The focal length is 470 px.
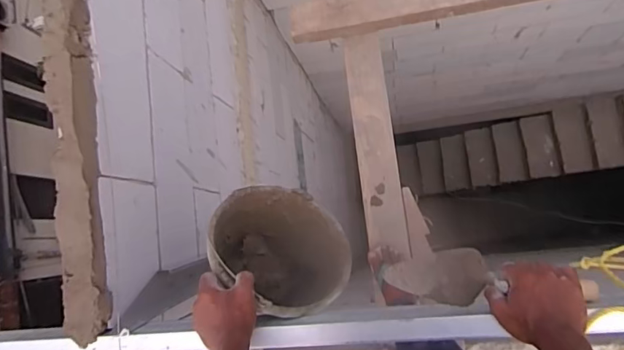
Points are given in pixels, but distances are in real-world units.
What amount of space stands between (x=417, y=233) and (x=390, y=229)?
7.9 cm

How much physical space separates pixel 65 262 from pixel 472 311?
65.6 centimetres

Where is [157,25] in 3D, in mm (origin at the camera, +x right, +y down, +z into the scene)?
(-362, -350, 1084)

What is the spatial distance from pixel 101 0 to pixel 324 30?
0.726 m

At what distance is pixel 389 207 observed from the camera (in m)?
1.421

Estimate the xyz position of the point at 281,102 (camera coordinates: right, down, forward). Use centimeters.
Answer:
(-15.4, -36.0, 231.7)

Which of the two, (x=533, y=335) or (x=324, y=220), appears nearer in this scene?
(x=533, y=335)

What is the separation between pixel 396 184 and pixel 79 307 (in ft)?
3.086

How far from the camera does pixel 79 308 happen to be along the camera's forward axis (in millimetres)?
761

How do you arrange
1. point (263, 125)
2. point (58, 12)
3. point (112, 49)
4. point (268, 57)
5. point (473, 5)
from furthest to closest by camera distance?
point (268, 57), point (263, 125), point (473, 5), point (112, 49), point (58, 12)

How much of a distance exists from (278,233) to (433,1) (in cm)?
89.4

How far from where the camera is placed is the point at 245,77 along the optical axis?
1.727 meters

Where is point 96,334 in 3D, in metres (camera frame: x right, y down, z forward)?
(-0.356, 0.263, 0.763)

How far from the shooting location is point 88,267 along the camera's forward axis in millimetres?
766

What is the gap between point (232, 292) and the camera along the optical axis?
69.5 centimetres

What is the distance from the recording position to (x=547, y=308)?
1.949 ft

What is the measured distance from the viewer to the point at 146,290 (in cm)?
86.6

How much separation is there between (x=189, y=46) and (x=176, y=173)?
385 mm

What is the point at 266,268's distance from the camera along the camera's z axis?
2.914ft

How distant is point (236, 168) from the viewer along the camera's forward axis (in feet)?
5.018

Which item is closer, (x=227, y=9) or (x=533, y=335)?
(x=533, y=335)

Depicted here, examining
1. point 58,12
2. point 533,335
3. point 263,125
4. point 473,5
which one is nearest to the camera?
point 533,335
